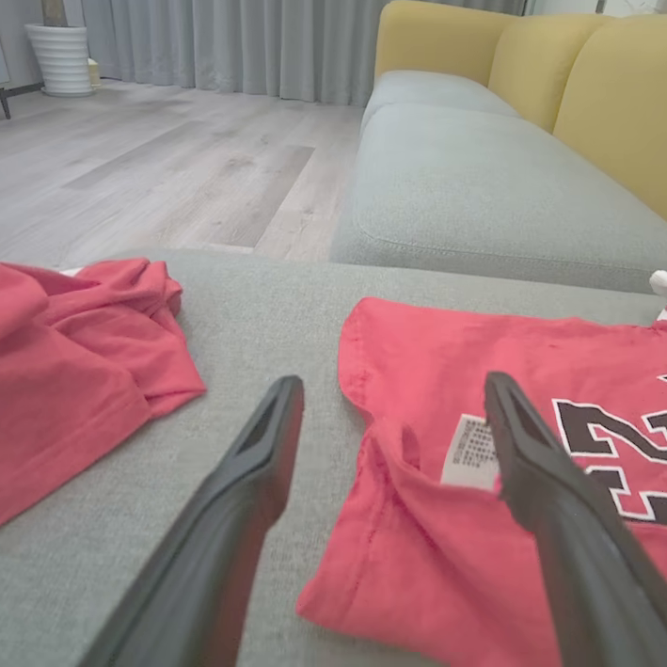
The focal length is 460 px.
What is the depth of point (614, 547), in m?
0.063
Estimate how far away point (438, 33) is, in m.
2.453
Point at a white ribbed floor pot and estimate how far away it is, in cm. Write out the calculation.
Location: (57, 42)
Edges: (38, 62), (87, 56)
Size in pixels = sqrt((87 - 38)^2 + (62 - 56)^2) = 49 px
Real size: about 27.5 cm
Depth = focal length * real size / size in pixels = 460 * 27.5 / 49 = 258.2 cm
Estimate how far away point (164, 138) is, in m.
2.145
